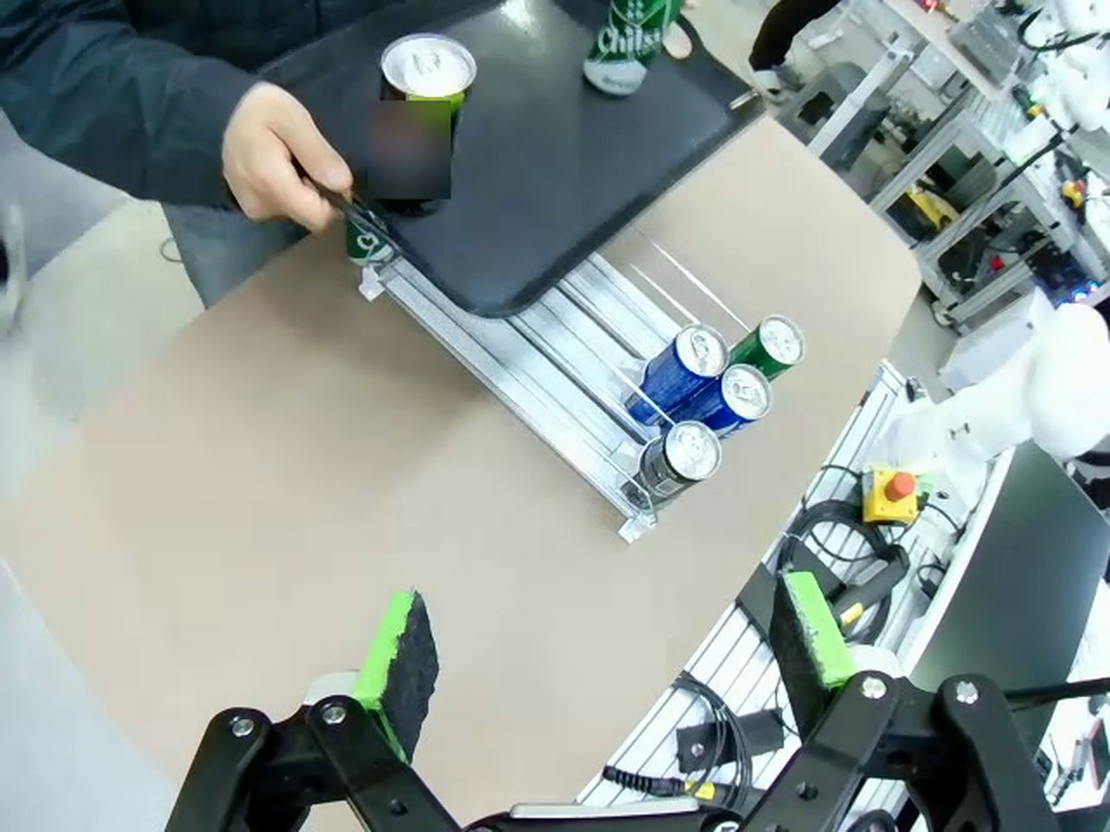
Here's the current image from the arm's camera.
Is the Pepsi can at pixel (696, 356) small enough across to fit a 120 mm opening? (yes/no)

yes

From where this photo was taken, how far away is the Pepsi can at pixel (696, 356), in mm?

535 mm

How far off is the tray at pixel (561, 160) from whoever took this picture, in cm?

53.1 cm

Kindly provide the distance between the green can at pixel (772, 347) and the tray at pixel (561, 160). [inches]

10.2 in

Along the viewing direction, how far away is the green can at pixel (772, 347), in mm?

559 mm

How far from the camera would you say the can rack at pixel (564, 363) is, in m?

0.651 m

